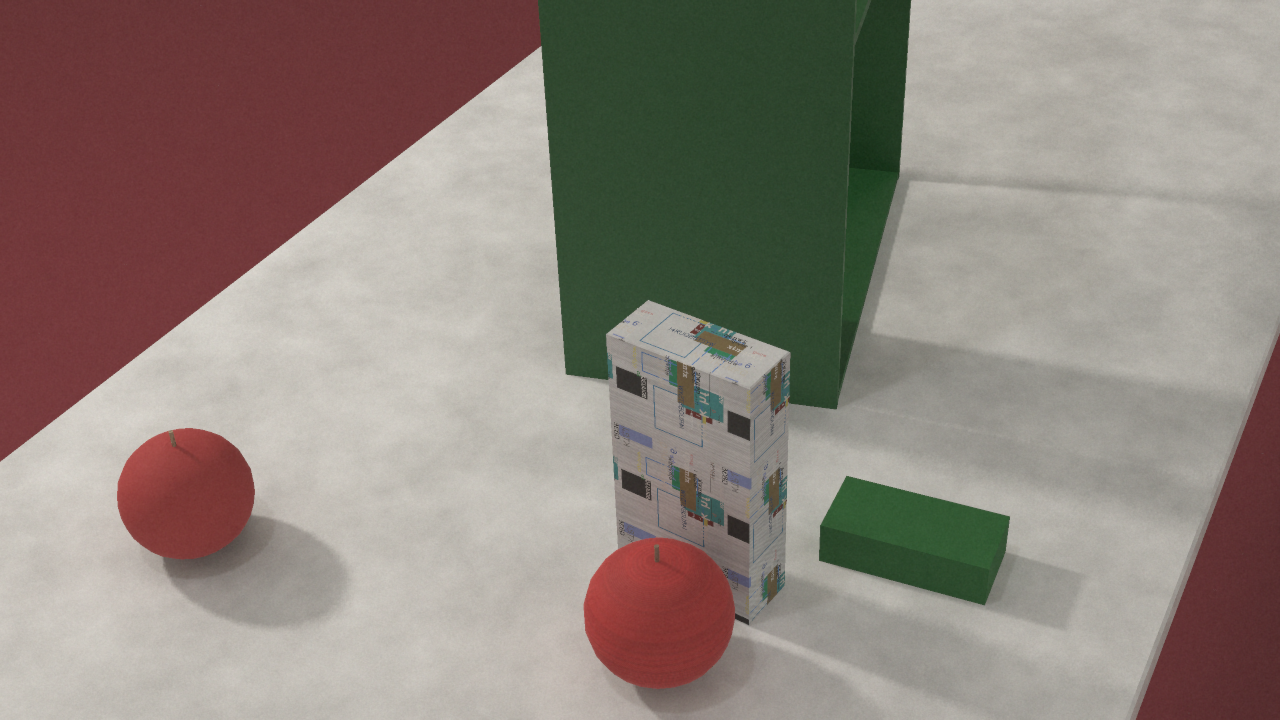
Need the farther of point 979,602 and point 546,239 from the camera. Point 546,239
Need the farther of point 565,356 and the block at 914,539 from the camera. Point 565,356
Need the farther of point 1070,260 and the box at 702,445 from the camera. Point 1070,260
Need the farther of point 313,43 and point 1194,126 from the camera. Point 313,43
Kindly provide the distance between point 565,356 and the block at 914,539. 285 millimetres
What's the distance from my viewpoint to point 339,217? 1269 millimetres
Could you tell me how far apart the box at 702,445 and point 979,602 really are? 189 millimetres
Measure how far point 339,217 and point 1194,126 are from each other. 695 millimetres
